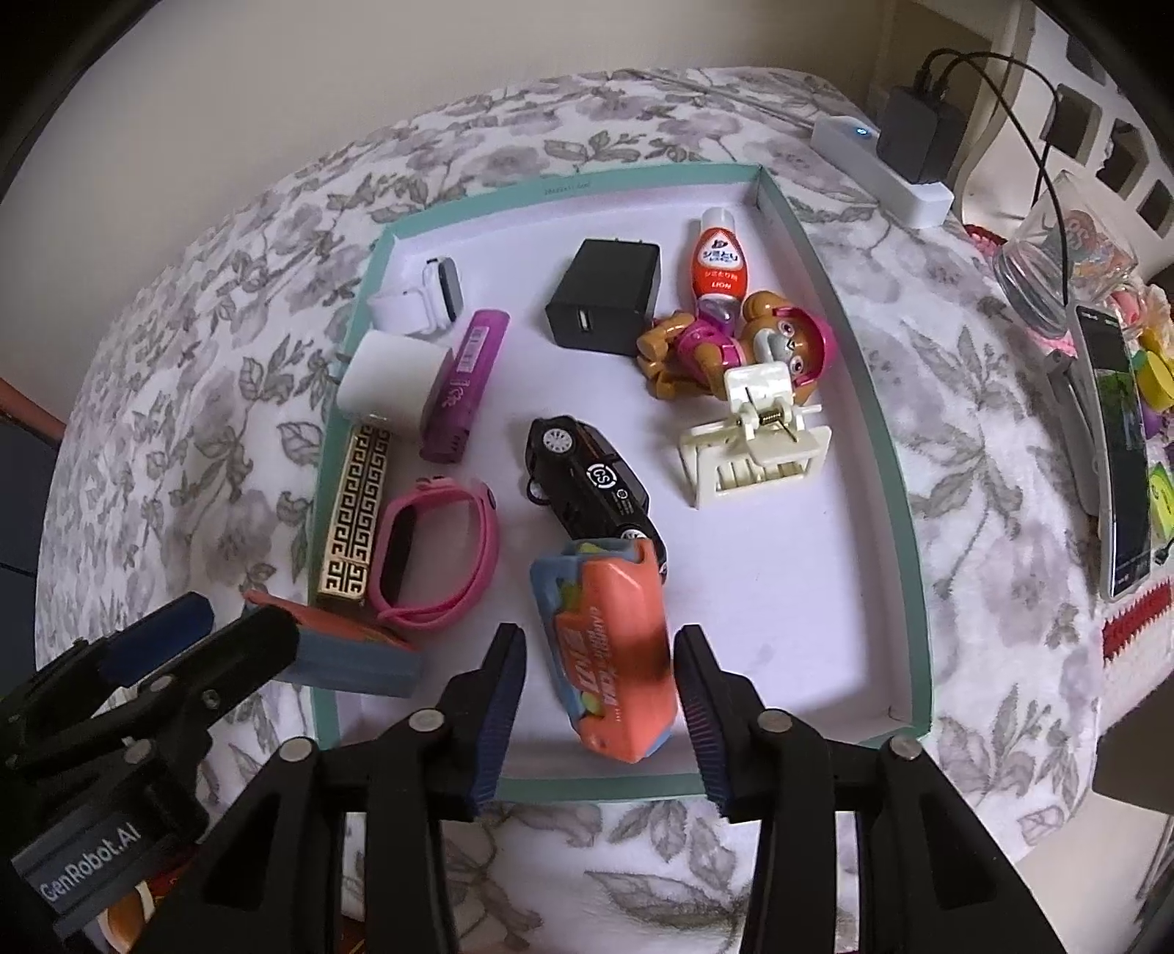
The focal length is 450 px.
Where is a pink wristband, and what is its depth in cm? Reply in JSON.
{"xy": [434, 492], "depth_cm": 17.3}
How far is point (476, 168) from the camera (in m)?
0.265
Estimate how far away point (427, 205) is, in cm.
26.1
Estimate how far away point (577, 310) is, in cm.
17.6
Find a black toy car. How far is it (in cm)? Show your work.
Location: (580, 478)
Opposite edges: (529, 433), (665, 559)
Apparent size = sqrt((665 - 529)**2 + (559 - 433)**2) = 185 px
Actual size ~ 6.4 cm
Distance from the camera = focal length * actual size / apparent size = 450 * 6.4 / 185 = 15.6 cm
